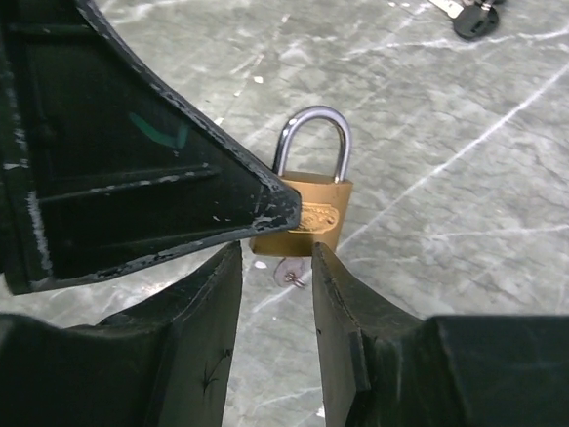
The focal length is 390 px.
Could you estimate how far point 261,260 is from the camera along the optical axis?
0.277m

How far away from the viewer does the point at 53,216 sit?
0.096m

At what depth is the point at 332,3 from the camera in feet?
0.990

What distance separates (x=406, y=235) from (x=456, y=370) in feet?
0.818

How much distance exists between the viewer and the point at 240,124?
0.964ft

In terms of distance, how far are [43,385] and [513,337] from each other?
4.5 centimetres

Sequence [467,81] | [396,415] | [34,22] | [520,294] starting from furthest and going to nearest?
[467,81]
[520,294]
[34,22]
[396,415]

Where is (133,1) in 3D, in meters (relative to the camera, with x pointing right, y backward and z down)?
(-0.128, -0.320, -0.180)

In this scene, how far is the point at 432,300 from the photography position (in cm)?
26.2

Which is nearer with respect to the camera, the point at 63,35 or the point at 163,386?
the point at 163,386

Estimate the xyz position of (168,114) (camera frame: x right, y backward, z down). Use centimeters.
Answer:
(-3.3, -10.9, -2.8)

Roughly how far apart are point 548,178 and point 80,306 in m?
0.351

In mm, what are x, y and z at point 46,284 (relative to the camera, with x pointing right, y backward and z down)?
(-59, -96, 18)

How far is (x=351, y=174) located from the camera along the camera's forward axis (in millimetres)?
280

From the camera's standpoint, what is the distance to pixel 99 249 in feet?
0.359

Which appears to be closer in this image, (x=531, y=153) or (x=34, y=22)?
(x=34, y=22)

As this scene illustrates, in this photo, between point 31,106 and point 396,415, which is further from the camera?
point 31,106

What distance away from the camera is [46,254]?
93 millimetres

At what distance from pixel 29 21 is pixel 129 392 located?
0.267ft

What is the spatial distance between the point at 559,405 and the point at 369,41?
30.7cm

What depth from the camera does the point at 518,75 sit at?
279 mm

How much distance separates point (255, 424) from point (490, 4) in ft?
1.118

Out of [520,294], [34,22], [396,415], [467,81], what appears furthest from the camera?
[467,81]
